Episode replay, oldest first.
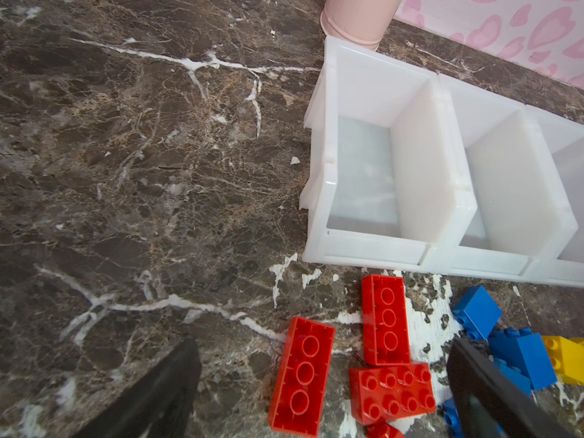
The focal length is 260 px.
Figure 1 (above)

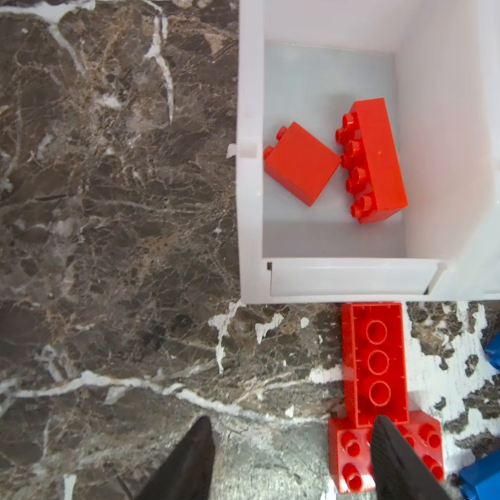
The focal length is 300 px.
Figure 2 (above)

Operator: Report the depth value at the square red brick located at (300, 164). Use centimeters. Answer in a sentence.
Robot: The square red brick located at (300, 164) sits about 18.4 cm away.
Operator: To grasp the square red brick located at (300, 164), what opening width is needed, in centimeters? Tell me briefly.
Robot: Roughly 3.8 cm.
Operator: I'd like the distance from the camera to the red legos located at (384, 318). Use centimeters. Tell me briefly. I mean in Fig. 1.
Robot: 22.1 cm, roughly.
